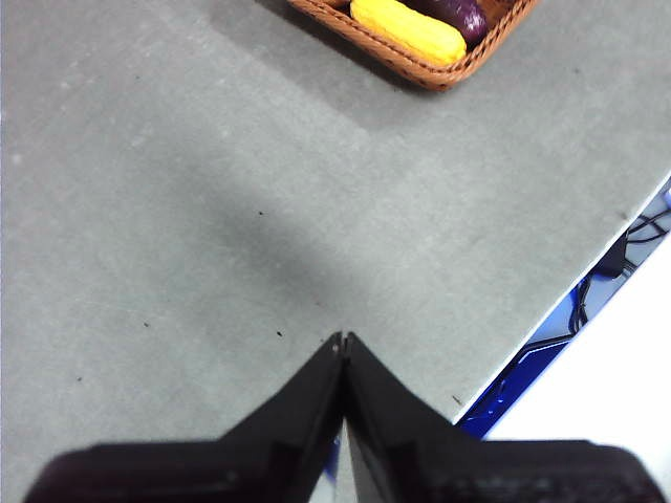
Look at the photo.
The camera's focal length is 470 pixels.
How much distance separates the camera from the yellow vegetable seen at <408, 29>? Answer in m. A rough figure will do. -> Looks like 0.46 m.
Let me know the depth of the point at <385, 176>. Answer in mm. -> 455 mm.
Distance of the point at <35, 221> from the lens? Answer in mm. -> I'd estimate 488 mm.
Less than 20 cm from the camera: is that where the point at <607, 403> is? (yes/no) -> no
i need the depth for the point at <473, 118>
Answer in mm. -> Its depth is about 466 mm.
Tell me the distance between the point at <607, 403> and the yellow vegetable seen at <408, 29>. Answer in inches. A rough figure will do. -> Roughly 15 in.
